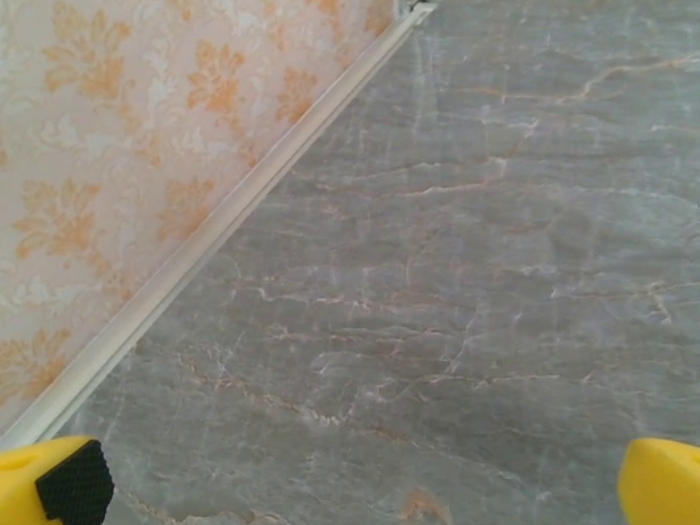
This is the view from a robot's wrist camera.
camera-to-point at [239, 137] minus camera-to-point at [343, 146] (mm)? Just the number.
53
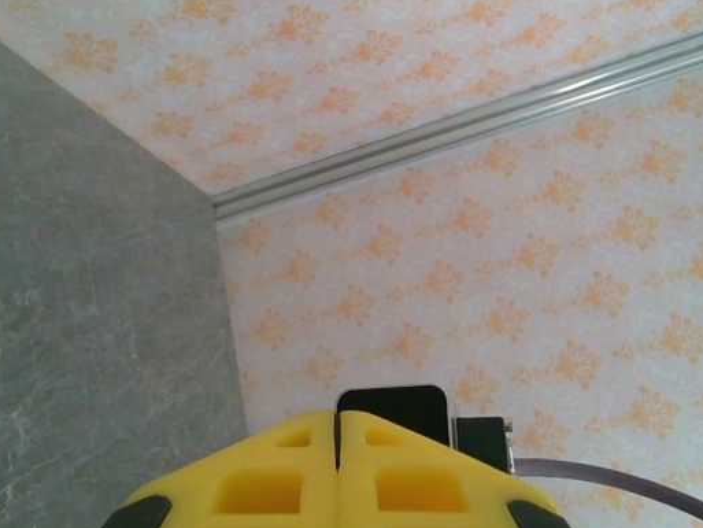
camera-to-point at [178, 51] minus camera-to-point at [240, 508] (mm)? Just the number.
433
